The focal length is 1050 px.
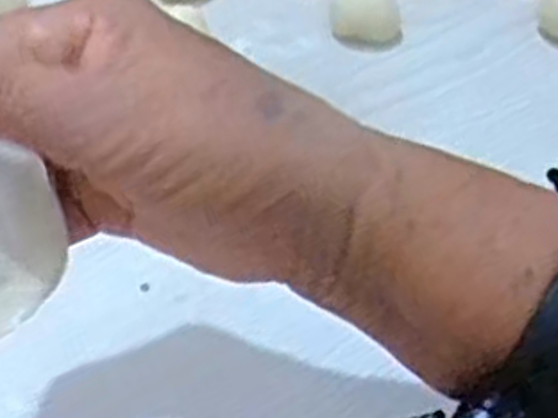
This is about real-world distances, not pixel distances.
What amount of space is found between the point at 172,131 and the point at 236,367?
13.8 centimetres

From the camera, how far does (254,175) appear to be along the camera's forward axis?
266 millimetres

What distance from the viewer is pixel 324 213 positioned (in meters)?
0.27

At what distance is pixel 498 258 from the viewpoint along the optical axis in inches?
10.65

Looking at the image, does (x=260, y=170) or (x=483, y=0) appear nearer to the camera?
(x=260, y=170)

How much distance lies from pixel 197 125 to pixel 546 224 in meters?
0.10

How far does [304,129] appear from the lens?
0.894 feet

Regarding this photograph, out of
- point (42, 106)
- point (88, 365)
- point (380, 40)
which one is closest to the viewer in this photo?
point (42, 106)

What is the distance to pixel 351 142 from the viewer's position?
0.28 metres

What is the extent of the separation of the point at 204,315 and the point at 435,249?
141mm

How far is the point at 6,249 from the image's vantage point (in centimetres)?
27.6

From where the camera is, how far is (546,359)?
27.5cm

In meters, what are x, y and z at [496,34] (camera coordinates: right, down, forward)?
(0.105, -0.084, 0.504)

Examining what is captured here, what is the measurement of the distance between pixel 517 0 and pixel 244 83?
0.28m

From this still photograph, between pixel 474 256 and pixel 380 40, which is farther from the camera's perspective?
pixel 380 40

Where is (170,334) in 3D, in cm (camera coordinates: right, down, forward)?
(-4.0, 4.6, 38.8)

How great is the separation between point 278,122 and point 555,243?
0.08 metres

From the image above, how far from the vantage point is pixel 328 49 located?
496 mm

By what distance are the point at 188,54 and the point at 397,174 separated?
0.06 m

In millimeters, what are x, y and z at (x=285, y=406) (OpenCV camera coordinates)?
(2, 68, 361)

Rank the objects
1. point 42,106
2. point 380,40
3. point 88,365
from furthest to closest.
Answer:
point 380,40, point 88,365, point 42,106

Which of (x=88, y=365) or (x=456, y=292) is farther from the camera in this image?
(x=88, y=365)

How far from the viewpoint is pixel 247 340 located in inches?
15.01
